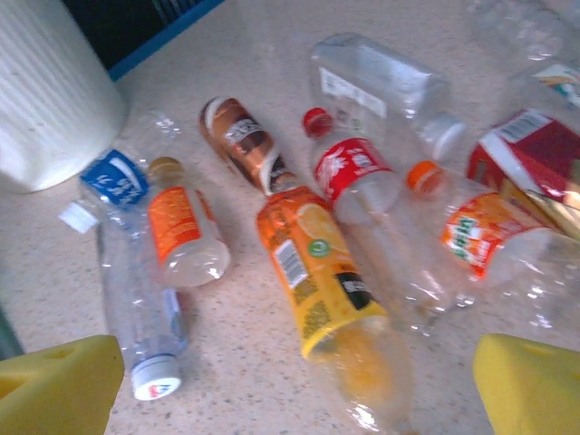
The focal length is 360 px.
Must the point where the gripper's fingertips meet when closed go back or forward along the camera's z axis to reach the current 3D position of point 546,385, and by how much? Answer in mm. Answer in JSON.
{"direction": "back", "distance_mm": 25}

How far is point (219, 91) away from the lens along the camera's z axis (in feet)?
1.665

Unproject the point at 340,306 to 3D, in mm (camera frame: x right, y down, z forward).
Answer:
(31, 54, 222)

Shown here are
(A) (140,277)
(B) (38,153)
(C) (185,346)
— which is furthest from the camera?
(B) (38,153)

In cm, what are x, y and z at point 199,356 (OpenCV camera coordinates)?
(-7.5, 11.1, 29.0)

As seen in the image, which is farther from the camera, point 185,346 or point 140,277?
point 140,277

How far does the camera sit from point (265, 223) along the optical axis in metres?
0.284

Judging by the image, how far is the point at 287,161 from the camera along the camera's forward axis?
39.5 centimetres

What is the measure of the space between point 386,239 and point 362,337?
113mm

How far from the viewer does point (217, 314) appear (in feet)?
1.011

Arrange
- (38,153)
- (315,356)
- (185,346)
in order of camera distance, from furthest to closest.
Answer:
(38,153), (185,346), (315,356)

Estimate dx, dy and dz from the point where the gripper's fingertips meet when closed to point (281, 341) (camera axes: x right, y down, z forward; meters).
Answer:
(-0.009, 0.061, 0.189)

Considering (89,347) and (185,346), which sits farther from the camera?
(185,346)

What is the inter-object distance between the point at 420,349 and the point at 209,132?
28.6 centimetres

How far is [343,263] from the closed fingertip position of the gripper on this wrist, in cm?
16.0

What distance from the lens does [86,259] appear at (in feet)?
1.255

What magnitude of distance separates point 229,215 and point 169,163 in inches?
3.37

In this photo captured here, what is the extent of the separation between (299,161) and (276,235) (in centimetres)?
14.2

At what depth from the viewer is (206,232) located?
0.968 feet

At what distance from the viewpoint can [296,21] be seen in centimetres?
57.3

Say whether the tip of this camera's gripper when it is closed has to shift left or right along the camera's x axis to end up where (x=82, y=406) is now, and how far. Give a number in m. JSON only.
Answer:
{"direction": "left", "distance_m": 0.048}

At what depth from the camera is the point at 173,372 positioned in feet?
0.842

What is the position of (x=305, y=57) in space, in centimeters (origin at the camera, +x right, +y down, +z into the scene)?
(2.1, -23.4, 50.6)

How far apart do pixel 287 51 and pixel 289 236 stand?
0.373 meters

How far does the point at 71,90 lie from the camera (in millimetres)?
389

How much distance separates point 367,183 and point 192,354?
200mm

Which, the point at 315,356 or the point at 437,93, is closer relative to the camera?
the point at 315,356
